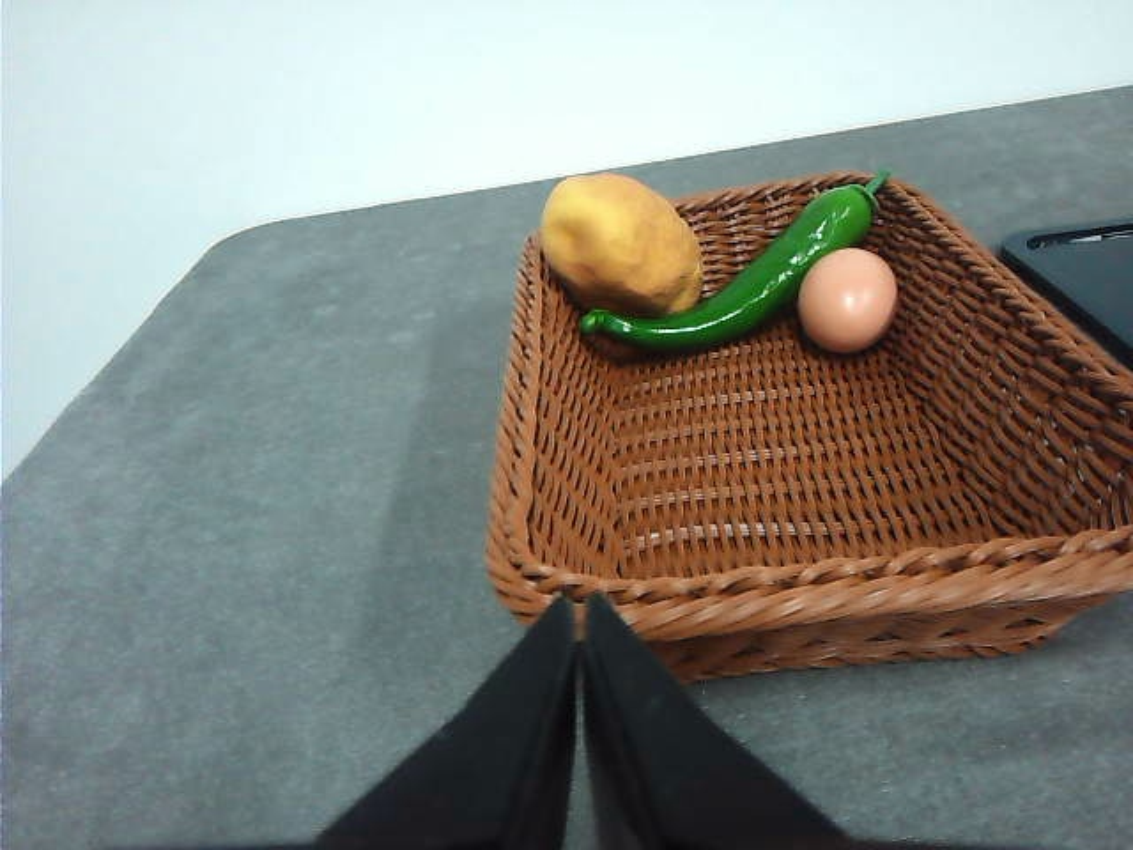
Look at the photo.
If the arm was aimed at the tan potato but stopped at the egg at (848, 298), on which side of its target did it miss, left or right?
[a] left [b] right
Answer:
b
Picture this frame reflected across its horizontal center line. On which side of the tan potato, right or left, does the egg at (848, 298) land?
[a] right [b] left
Answer:
a
Should a person facing the camera turn right to look at the wicker basket at (992, 571)?
[a] no [b] yes
Answer:
a
